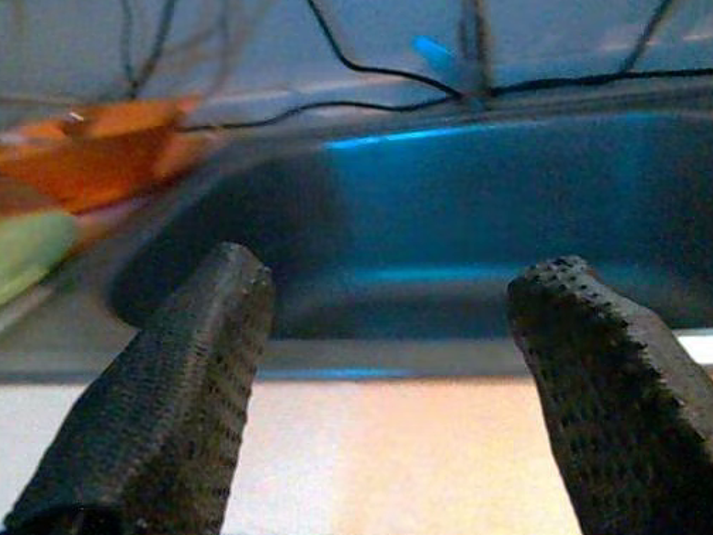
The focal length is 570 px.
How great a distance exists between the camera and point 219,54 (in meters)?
0.612

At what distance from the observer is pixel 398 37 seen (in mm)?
567

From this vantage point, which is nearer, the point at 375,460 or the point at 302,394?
the point at 375,460

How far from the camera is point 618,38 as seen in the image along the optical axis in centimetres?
54.0

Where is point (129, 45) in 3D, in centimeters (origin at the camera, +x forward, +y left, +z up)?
(62.4, 25.7, 25.0)

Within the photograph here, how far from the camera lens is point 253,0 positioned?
1.883 ft

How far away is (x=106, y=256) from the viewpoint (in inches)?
14.22

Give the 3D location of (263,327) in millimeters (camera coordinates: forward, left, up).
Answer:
(98, 16, -10)

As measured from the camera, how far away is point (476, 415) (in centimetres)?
17.6

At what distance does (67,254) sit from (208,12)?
1.164 ft

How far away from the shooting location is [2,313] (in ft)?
0.977

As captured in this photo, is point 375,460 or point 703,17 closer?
point 375,460

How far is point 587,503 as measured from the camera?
0.259ft

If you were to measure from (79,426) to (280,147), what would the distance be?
1.691 feet

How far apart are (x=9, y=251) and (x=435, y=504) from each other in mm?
322

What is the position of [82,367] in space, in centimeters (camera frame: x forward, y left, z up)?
(24.0, 11.5, -4.2)

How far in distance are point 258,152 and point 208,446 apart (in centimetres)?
51.0

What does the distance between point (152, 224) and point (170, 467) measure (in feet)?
1.249

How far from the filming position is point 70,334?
268mm

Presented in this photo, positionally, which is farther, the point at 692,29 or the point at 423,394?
the point at 692,29

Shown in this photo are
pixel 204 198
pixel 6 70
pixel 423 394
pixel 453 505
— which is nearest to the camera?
pixel 453 505

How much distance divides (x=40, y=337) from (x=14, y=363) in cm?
2.0

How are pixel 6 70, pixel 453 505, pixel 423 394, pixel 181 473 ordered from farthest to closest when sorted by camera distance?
pixel 6 70
pixel 423 394
pixel 453 505
pixel 181 473
